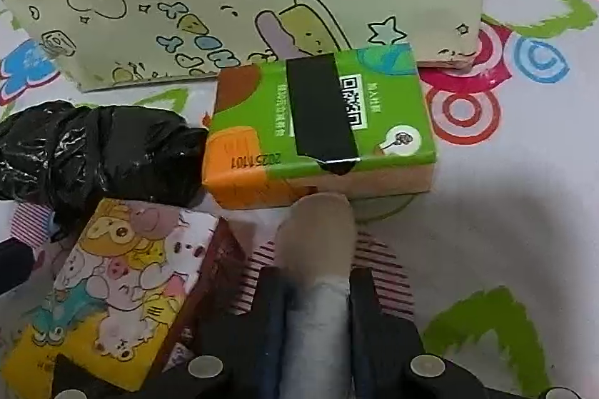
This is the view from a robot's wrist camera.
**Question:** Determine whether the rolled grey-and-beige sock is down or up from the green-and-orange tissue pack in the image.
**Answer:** down

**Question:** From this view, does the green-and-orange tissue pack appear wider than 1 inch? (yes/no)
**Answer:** Yes

